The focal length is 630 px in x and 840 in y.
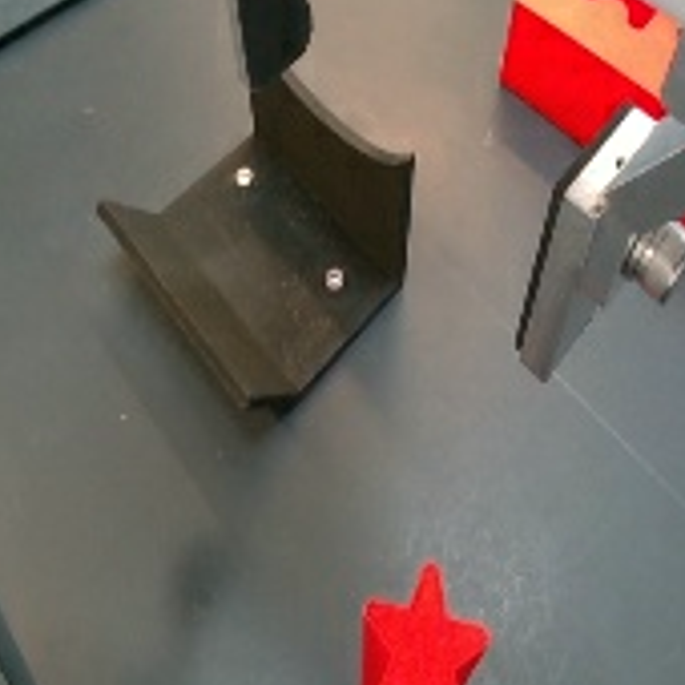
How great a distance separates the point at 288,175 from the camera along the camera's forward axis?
364 mm

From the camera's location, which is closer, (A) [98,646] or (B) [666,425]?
(A) [98,646]

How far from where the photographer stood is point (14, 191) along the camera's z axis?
373 millimetres

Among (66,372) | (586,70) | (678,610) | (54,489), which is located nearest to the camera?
(678,610)

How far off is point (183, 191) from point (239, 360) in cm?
11.7

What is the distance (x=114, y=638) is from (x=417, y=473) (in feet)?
0.465

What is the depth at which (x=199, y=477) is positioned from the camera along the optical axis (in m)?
0.300

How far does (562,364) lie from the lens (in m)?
0.319

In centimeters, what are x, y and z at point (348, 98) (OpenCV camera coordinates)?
(0.4, -11.8, 39.9)

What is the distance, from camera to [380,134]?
386 mm

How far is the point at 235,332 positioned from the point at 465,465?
0.121 metres

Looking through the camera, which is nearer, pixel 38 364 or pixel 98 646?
pixel 98 646

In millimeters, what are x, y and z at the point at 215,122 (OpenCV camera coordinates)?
(-79, -104, 393)

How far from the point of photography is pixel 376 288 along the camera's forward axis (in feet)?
1.088

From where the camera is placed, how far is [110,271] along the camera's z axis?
1.144ft

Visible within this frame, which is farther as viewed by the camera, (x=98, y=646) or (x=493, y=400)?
(x=493, y=400)

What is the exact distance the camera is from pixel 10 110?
40.1 centimetres

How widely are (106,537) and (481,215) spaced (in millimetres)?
233

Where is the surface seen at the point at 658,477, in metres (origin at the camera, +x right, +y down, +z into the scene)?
(0.150, 0.048, 0.294)

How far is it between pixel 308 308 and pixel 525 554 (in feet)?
0.455

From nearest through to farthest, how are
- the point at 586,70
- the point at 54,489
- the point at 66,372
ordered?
1. the point at 54,489
2. the point at 66,372
3. the point at 586,70

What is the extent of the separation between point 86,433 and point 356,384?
0.132 meters

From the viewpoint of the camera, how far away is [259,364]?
0.994 ft
